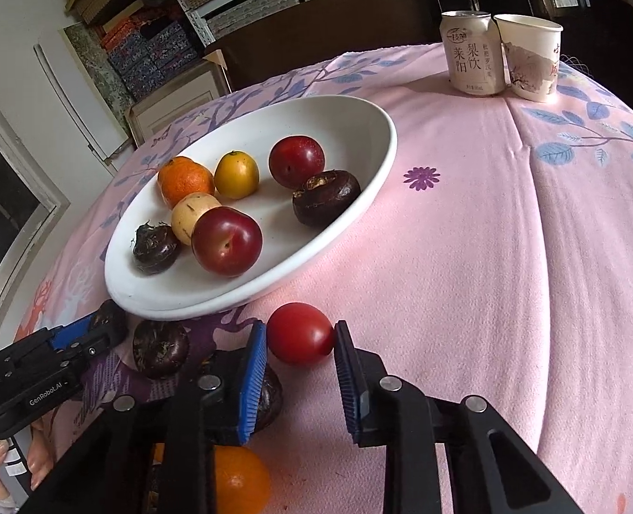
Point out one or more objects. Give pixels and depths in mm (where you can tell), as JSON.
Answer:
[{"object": "red plum", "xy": [299, 337], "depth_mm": 118}, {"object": "drink can", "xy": [471, 55], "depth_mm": 198}, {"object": "paper cup", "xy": [532, 57]}]

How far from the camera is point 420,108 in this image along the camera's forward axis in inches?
9.57

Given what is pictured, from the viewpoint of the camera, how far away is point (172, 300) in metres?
0.17

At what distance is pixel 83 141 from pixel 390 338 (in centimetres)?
156.6

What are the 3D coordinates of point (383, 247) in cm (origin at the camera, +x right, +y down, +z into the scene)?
(3.8, -0.5, 15.9)

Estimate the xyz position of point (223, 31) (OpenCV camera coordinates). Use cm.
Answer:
(-37.6, -95.0, 88.5)

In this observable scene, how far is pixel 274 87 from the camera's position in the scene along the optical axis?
1.395 ft

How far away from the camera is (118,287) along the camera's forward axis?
16.9cm

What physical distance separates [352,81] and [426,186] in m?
0.25

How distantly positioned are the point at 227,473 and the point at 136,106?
1.60 meters

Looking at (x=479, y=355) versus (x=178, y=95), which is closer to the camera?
(x=479, y=355)

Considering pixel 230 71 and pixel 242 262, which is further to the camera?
pixel 230 71

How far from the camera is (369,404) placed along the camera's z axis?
7.1 centimetres

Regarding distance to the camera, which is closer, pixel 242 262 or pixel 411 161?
pixel 242 262

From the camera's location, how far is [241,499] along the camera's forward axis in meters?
0.08

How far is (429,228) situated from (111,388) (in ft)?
0.81

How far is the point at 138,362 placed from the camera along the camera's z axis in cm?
14.1

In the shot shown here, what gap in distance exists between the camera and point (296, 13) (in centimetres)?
77.6
